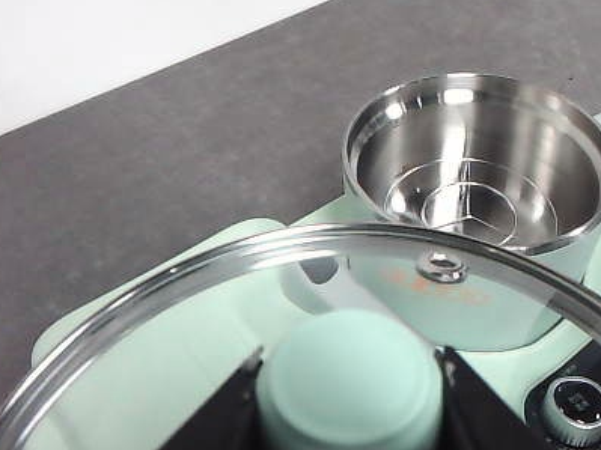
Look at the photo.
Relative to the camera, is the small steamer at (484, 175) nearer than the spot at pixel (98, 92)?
yes
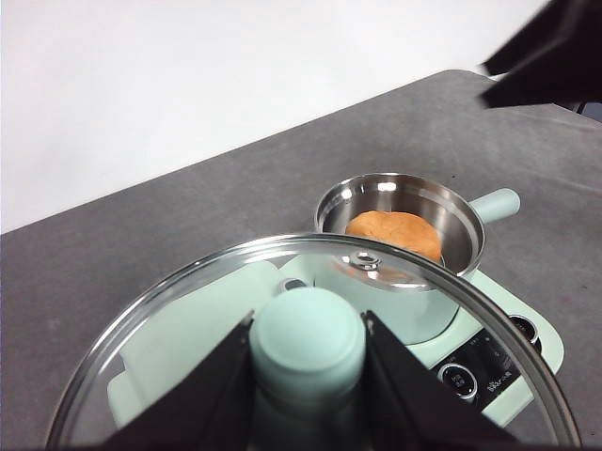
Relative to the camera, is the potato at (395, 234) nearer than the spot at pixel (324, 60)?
yes
